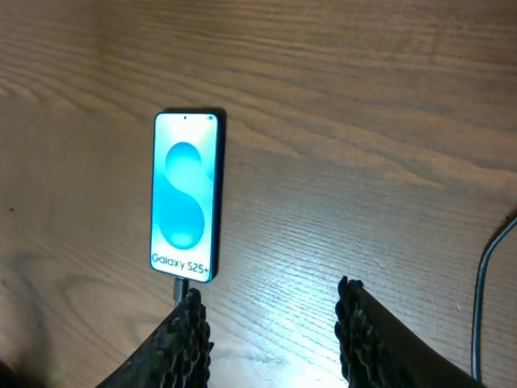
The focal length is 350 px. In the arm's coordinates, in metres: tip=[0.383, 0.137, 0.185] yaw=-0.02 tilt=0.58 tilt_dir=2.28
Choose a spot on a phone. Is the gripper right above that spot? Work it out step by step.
Phone: pixel (189, 128)
Going straight down, the gripper lands at: (361, 236)
Gap right in the image ≈ -0.154 m
Gap up in the image ≈ 0.092 m
Image right, in the arm's axes = (cos(yaw), sin(yaw)) = (cos(-0.02), sin(-0.02)) = (1.000, -0.020)
Image up, in the arm's axes = (-sin(yaw), cos(yaw)) = (0.020, 1.000)
Move = gap right * image right + gap up * image up = -0.154 * (1.000, -0.020) + 0.092 * (0.020, 1.000) = (-0.152, 0.095) m
New position = tip + move = (0.383, 0.137) + (-0.152, 0.095) = (0.231, 0.232) m
Length of the move = sqrt((-0.152)^2 + 0.095^2) = 0.179 m
Lined up (within 0.02 m)? 0.179 >= 0.02, so no
